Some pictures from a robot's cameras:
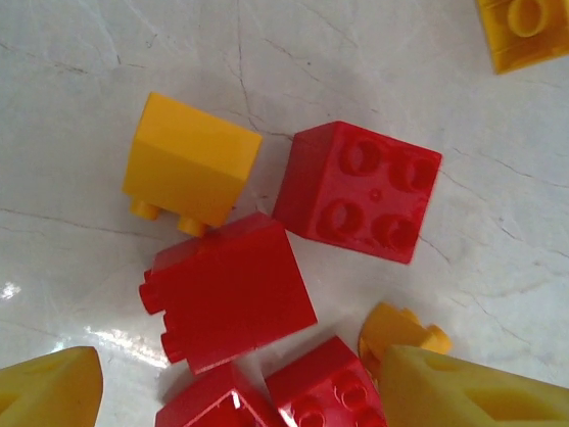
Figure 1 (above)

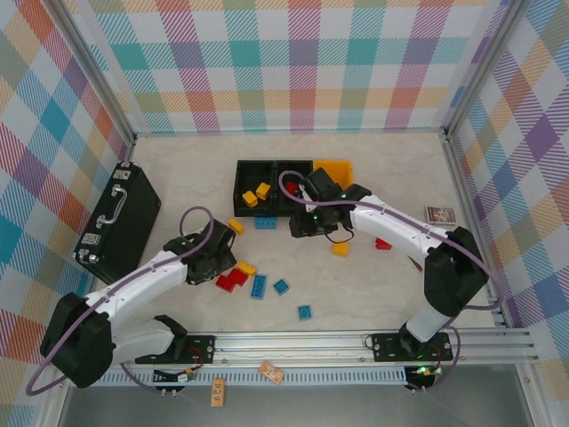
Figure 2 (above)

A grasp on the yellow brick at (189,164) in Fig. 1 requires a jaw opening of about 0.032 m.
